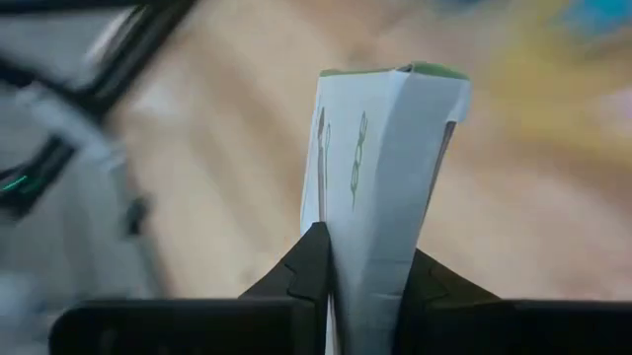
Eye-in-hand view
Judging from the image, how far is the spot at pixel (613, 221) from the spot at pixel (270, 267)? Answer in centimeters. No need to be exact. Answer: 27 centimeters
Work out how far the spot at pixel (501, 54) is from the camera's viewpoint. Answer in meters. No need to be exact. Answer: 0.25 meters
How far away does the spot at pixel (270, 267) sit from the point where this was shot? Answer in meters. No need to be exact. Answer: 0.32 meters
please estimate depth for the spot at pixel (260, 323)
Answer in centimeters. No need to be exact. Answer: 4 centimeters
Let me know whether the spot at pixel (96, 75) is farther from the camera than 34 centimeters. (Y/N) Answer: Y
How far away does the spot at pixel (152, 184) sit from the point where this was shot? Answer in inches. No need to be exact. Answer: 17 inches
